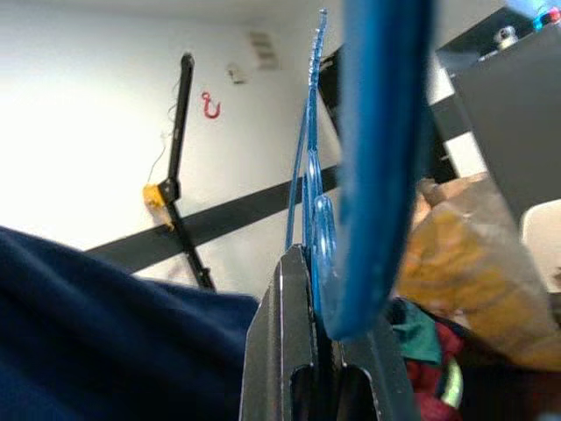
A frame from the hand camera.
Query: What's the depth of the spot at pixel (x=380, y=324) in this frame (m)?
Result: ~0.070 m
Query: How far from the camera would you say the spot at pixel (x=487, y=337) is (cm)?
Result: ~50.5 cm
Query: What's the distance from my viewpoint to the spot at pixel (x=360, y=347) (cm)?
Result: ~6.5 cm
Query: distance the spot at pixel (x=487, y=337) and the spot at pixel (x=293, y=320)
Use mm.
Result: ~550 mm
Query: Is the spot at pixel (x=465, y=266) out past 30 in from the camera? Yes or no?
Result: No
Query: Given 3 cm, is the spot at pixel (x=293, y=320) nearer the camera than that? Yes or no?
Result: No
